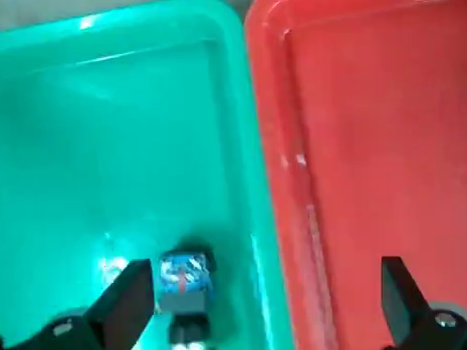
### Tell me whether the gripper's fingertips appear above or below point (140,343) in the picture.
above

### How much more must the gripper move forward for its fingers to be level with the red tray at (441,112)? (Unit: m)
0.143 m

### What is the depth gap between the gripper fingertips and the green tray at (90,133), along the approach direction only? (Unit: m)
0.155 m

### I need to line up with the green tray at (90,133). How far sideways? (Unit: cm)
15.1 cm left

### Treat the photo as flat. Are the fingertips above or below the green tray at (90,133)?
below

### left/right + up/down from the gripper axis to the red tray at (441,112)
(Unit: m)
0.121 m right / 0.047 m up

